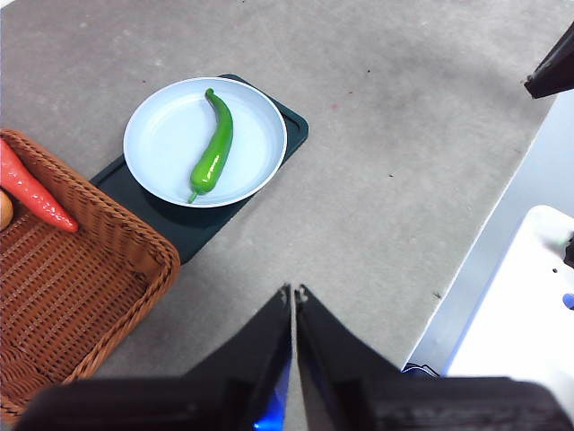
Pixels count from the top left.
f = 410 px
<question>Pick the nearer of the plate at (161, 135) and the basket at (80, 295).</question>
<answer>the basket</answer>
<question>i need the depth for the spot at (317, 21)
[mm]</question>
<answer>approximately 656 mm</answer>
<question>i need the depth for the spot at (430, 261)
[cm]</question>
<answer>approximately 47.3 cm</answer>
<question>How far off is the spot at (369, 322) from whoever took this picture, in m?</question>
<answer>approximately 0.439 m</answer>
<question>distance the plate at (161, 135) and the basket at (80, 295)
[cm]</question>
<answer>approximately 22.5 cm</answer>
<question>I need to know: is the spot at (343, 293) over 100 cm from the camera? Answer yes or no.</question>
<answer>no</answer>
